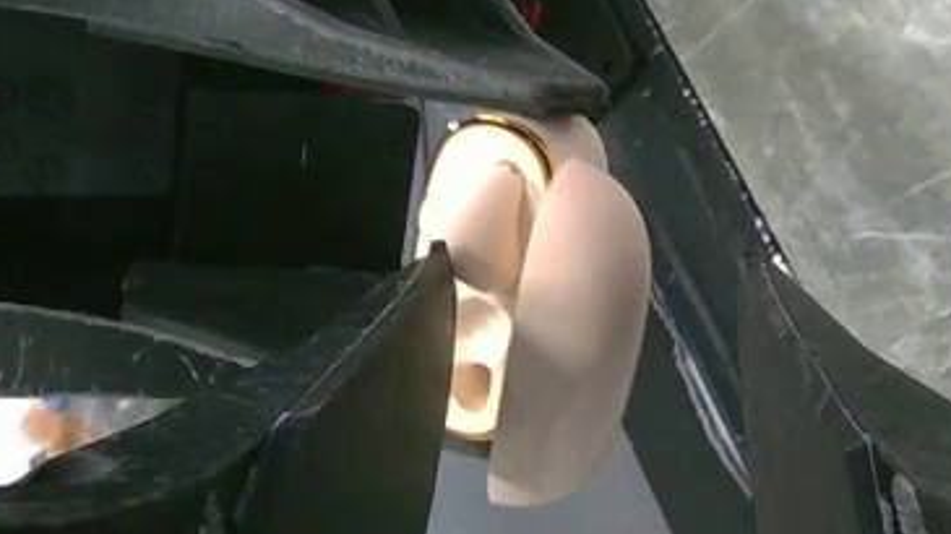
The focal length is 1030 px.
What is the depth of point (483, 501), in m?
0.54
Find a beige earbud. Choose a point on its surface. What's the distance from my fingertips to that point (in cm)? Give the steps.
Where the fingertips would meet: pixel (594, 280), depth: about 14.9 cm
Beige earbud: pixel (540, 230), depth: about 14.9 cm
Forward = object depth - fingertip depth = 14.9 - 14.9 = 0.0 cm
Right of the fingertips: about -0.8 cm
Down from the fingertips: about -0.7 cm
Distance = sqrt(forward^2 + right^2 + down^2) = sqrt(0.0^2 + (-0.8)^2 + (-0.7)^2) = 1.1 cm
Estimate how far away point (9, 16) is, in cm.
18.4
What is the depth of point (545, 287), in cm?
14.8
